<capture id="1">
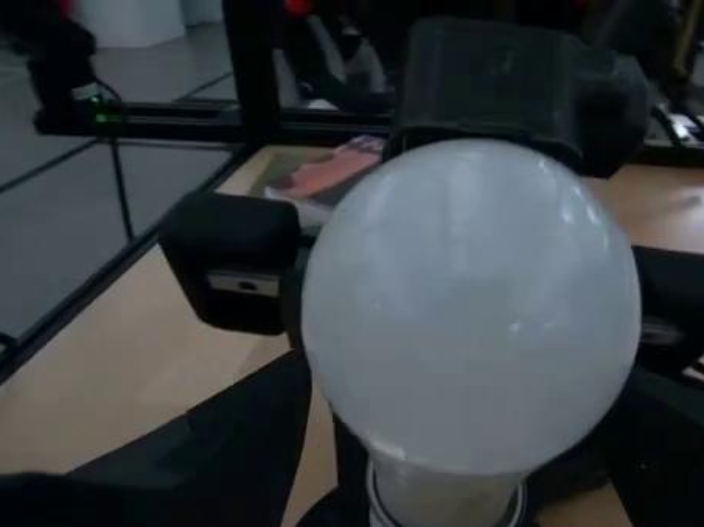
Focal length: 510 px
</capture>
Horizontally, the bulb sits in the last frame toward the right.
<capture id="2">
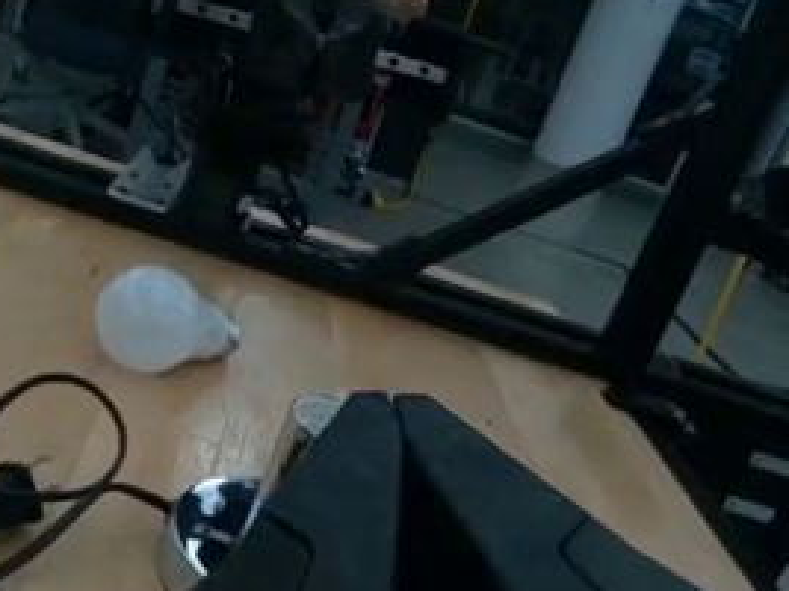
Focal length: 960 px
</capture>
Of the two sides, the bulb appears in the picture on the left.
